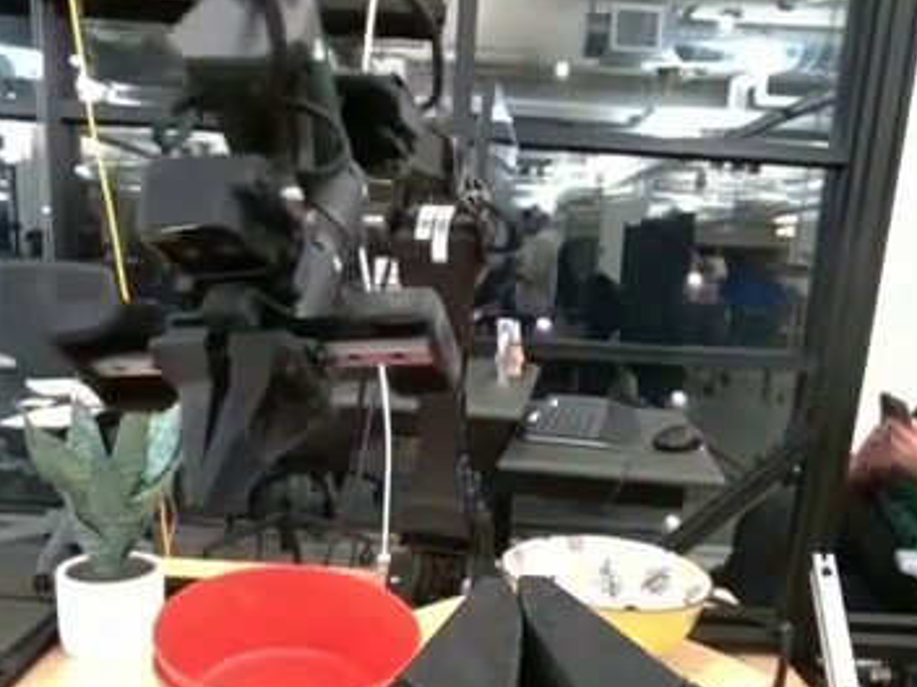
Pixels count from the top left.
Q1. Suppose a robot drags the red mini bowl at column 285, row 641 a little to the left. Relative to the image, is that away from the centre or toward the centre?
A1. away from the centre

Q2. In a 1x2 grid whose cells are indexed by increasing x, which cell contains the red mini bowl at column 285, row 641, column 1 or column 0?
A2. column 0

Q3. Sweeping your eyes across from the left edge, would the patterned bowl at column 631, row 579 be seen after or before the midpoint?
A3. after

